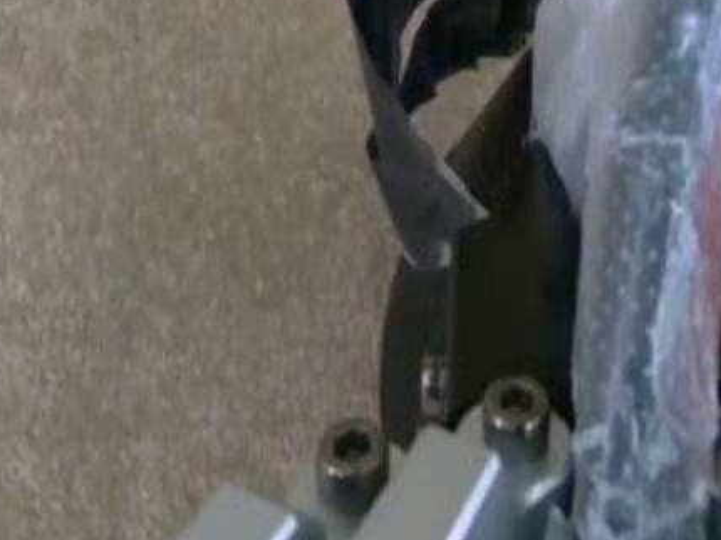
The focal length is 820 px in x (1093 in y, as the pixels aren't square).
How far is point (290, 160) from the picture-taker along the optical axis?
0.418m

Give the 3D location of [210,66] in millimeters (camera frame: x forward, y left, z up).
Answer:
(423, 74, 77)

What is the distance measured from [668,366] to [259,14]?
0.367 meters

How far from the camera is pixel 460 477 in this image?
0.091 metres

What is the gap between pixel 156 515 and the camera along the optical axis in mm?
379

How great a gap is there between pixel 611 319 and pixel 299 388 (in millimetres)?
309

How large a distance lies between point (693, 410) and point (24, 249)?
0.358 m

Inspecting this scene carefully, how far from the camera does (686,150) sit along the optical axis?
0.318ft

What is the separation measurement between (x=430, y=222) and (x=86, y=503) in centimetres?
27.7

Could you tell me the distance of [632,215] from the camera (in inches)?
3.79

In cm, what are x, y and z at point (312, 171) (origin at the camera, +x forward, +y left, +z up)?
(41.8, 2.3, 3.7)

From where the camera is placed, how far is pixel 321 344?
401 millimetres

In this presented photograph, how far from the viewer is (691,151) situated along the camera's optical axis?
97 mm

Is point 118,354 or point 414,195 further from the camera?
point 118,354

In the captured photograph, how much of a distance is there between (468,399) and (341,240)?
299 mm

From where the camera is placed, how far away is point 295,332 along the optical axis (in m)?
0.401

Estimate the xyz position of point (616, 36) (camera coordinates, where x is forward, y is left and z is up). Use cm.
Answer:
(11.0, -3.6, 2.5)

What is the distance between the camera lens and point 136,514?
0.378 m

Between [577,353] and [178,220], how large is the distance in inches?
12.85

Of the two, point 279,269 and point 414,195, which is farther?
point 279,269
